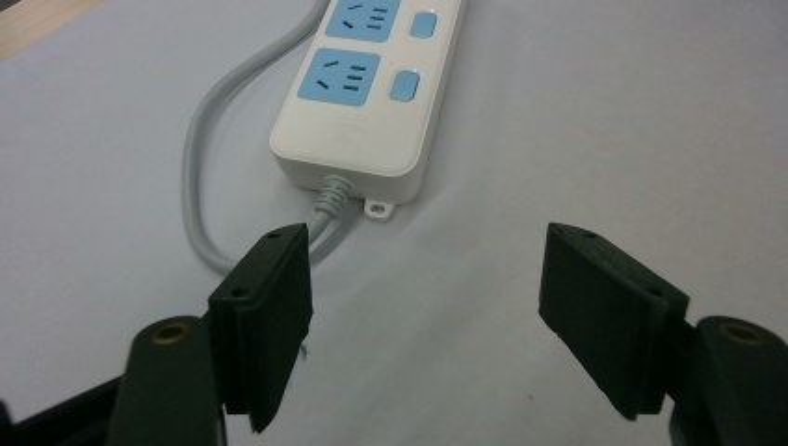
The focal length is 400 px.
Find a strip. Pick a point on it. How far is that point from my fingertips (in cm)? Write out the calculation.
Where the fingertips would meet: at (428, 249), depth ≈ 11.4 cm
Strip: at (359, 103), depth ≈ 18.9 cm
Ahead = object depth - fingertip depth = 18.9 - 11.4 = 7.5 cm
Right of the fingertips ≈ -2.6 cm
Down from the fingertips ≈ -6.4 cm
Total distance = sqrt(ahead^2 + right^2 + down^2) = sqrt(7.5^2 + (-2.6)^2 + (-6.4)^2) = 10.2 cm
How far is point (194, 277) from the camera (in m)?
0.191
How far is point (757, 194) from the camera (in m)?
0.189
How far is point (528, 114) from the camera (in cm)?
21.7
